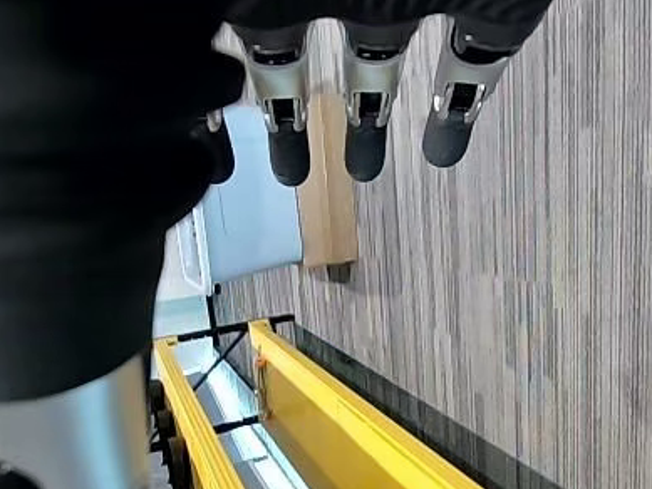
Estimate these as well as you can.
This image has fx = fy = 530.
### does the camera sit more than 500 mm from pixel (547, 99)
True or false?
True.

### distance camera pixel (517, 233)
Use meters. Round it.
About 0.86 m.

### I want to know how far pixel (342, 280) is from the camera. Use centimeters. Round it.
About 157 cm.

